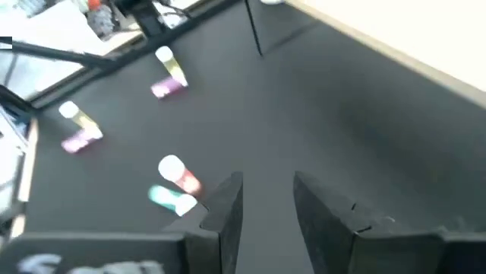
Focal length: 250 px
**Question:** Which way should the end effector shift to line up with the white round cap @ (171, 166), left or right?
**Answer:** Left.

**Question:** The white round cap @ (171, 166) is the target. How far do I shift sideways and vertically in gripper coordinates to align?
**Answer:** It's 9.8 cm to the left and 7.9 cm down in the gripper's frame.

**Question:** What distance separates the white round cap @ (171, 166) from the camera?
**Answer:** The depth is 29.4 cm.

